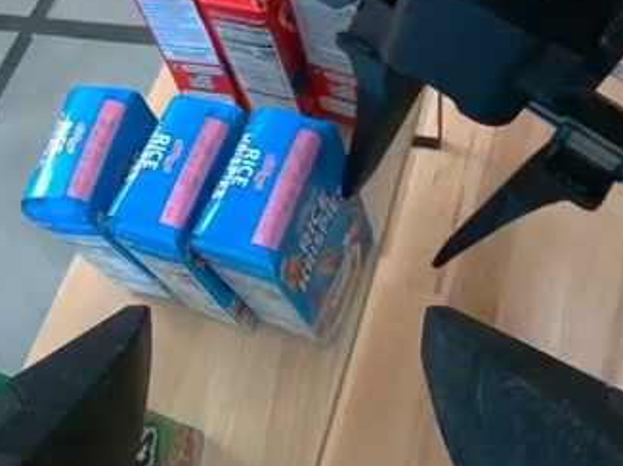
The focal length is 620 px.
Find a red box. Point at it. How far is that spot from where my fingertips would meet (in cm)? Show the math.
Where the fingertips would meet: at (296, 336), depth ≈ 11.0 cm
Red box: at (245, 4), depth ≈ 31.3 cm
Forward = object depth − fingertip depth = 31.3 − 11.0 = 20.3 cm
Right of the fingertips ≈ -0.7 cm
Down from the fingertips ≈ -13.3 cm
Total distance = √(forward² + right² + down²) = √(20.3² + (-0.7)² + (-13.3)²) = 24.3 cm
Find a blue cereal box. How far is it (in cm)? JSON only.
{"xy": [283, 241], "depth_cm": 25.0}
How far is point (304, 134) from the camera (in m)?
0.26
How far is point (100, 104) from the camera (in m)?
0.30
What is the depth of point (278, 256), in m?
0.25
